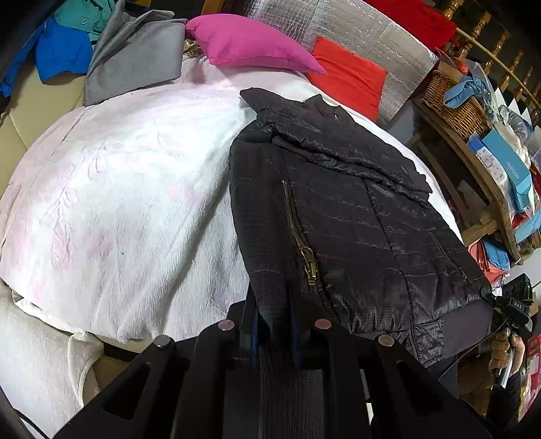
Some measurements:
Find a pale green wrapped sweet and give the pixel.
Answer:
I can't find the pale green wrapped sweet in this picture.
